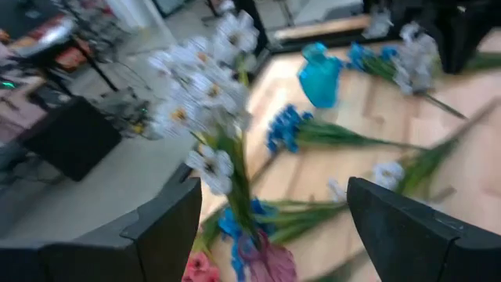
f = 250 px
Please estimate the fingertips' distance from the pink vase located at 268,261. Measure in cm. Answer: 22.5 cm
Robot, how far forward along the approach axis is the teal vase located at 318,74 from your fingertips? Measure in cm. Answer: 42.1 cm
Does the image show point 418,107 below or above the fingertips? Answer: above
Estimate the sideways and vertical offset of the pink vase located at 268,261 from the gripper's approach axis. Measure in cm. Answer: 0.8 cm to the right; 17.8 cm down
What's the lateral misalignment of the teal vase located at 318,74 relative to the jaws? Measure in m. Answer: 0.119 m to the right
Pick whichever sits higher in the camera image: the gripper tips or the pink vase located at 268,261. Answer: the gripper tips
